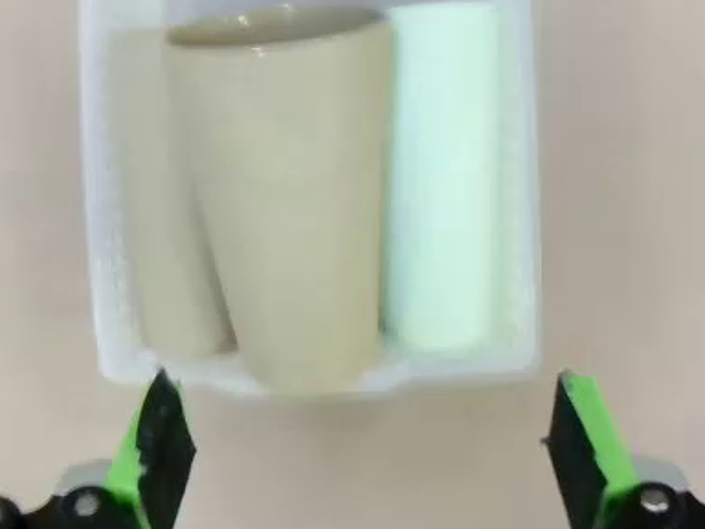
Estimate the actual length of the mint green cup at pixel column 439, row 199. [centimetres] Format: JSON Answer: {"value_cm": 15.9}
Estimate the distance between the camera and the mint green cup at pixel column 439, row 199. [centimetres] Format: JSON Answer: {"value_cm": 28.3}
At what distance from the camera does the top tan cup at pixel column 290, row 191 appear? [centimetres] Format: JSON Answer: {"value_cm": 24.2}
